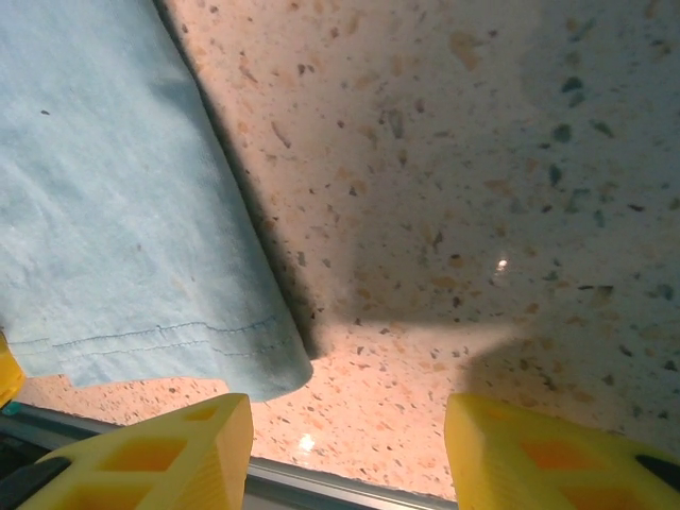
- How far is the t-shirt near [117, 213] from my fingertips? Use mm. Just the number.
= 96
